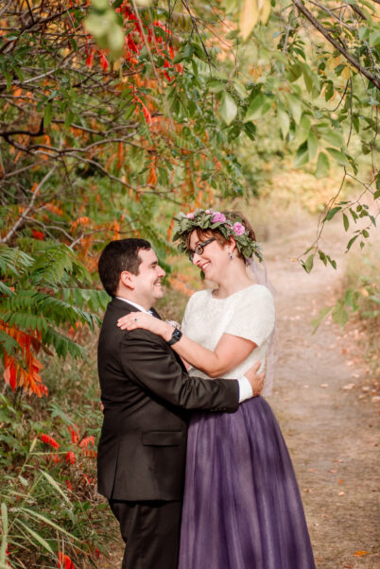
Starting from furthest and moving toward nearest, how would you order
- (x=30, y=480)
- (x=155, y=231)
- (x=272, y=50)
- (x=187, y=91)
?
1. (x=155, y=231)
2. (x=30, y=480)
3. (x=187, y=91)
4. (x=272, y=50)

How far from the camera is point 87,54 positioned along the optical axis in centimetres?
704

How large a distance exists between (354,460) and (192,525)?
183 inches

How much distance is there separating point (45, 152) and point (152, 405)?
3.81m

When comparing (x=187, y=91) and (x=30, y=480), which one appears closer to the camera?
(x=187, y=91)

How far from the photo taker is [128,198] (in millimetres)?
8232

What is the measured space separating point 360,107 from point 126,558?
262cm

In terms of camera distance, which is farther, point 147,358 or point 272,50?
point 147,358

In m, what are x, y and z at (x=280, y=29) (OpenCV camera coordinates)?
(0.41, -1.16, 3.85)

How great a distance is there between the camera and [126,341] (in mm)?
4205

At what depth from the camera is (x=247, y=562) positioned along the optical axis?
4265 millimetres

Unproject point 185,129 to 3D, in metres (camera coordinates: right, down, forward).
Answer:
(-0.03, -1.04, 5.74)

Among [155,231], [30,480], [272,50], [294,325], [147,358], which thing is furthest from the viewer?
[294,325]

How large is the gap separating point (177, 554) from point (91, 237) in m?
3.38

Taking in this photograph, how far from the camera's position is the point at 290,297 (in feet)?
49.6

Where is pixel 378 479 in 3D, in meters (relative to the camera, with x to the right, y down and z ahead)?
(1.77, 1.83, 8.06)

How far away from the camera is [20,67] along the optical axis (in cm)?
641

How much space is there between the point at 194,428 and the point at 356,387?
22.2 feet

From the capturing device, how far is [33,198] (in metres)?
6.64

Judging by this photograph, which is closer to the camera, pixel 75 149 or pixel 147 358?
pixel 147 358

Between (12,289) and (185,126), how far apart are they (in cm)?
188

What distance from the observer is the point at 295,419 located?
32.7 feet

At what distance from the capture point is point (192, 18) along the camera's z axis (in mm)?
4063
